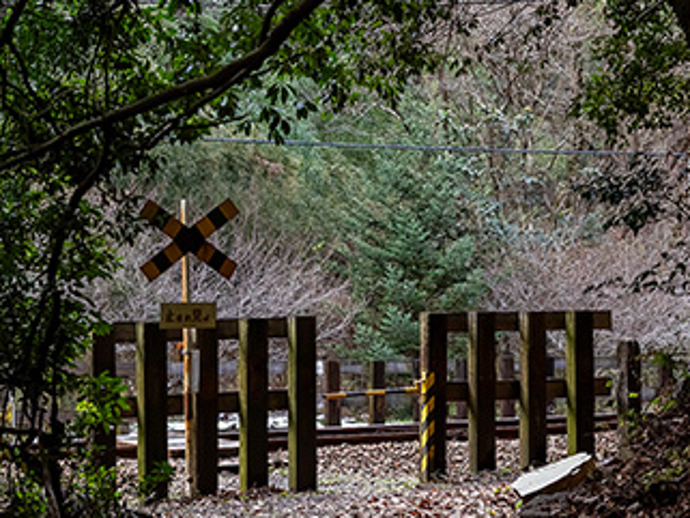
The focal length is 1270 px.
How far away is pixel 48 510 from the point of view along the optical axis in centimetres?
718

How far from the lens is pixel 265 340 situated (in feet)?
37.5

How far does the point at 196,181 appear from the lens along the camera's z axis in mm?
26374

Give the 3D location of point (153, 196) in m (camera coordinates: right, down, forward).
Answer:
(-3.95, -1.28, 26.48)

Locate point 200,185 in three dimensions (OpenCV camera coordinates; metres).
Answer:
(-2.97, -1.50, 26.43)

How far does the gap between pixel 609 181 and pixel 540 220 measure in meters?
17.8

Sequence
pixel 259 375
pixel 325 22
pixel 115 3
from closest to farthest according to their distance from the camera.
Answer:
1. pixel 115 3
2. pixel 325 22
3. pixel 259 375

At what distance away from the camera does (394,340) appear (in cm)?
2541

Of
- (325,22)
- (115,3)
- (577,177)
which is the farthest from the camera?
(577,177)

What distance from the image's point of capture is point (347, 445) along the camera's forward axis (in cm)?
1447

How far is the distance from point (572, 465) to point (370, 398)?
10809mm

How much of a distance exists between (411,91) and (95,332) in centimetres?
2002

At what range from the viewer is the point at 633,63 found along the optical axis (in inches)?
360

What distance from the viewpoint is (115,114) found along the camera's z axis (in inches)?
233

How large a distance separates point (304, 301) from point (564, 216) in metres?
5.48

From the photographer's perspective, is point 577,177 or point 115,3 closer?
point 115,3

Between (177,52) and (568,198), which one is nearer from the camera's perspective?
(177,52)

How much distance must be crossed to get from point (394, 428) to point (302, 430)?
150 inches

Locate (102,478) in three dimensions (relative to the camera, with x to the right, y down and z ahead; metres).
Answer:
(-1.42, 1.28, 7.42)

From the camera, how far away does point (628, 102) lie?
923cm

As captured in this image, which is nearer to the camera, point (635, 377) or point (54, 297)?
point (54, 297)

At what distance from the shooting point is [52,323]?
23.0ft

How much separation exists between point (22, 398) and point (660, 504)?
3.48m
